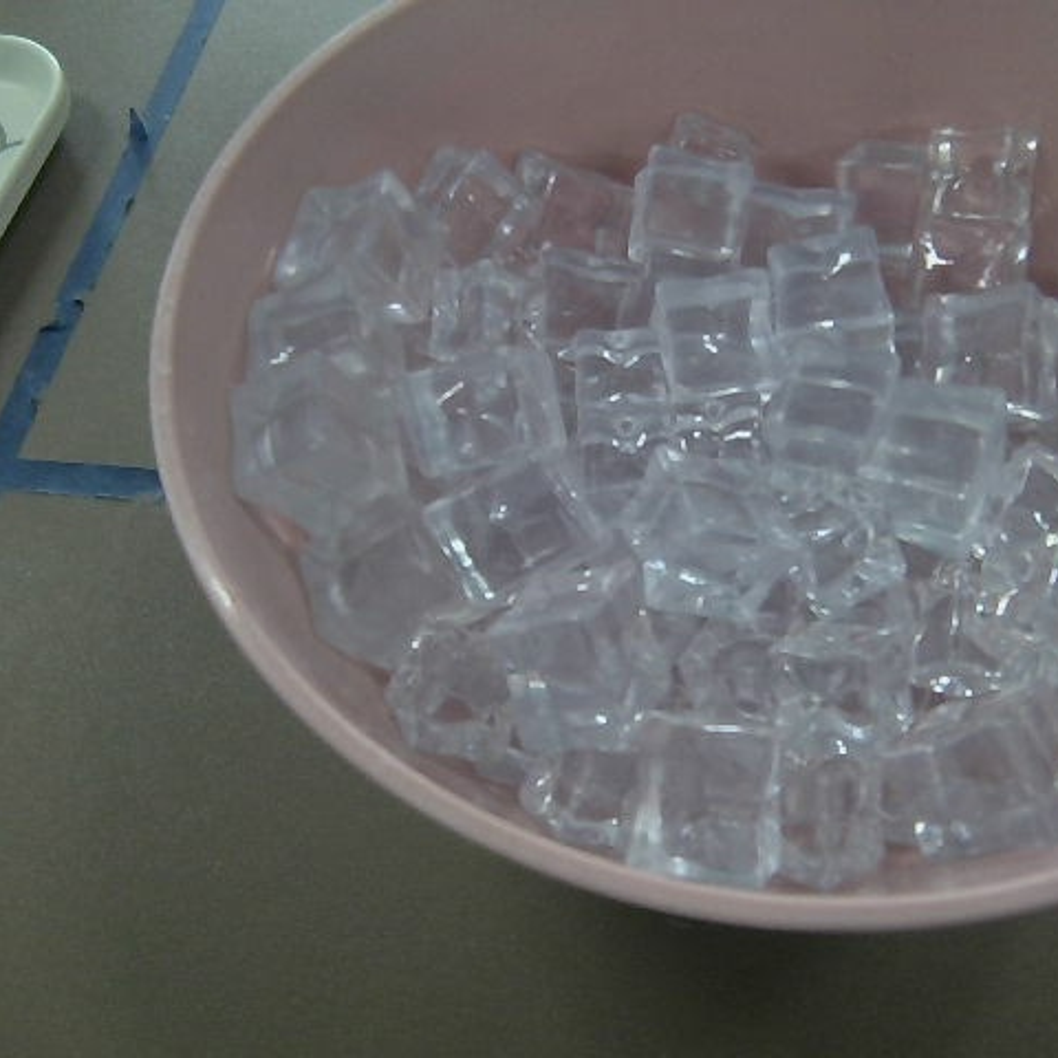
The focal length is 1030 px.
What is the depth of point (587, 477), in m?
0.197
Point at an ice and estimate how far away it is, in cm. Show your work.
Location: (706, 792)
Endpoints: (636, 791), (776, 809)
Size in the image = sqrt((776 - 636)^2 + (809 - 791)^2) = 141 px
True size: about 2.2 cm
Distance = focal length * true size / size in the image = 1030 * 2.2 / 141 = 16.1 cm
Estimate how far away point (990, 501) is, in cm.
18.6
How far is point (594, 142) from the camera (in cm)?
23.1
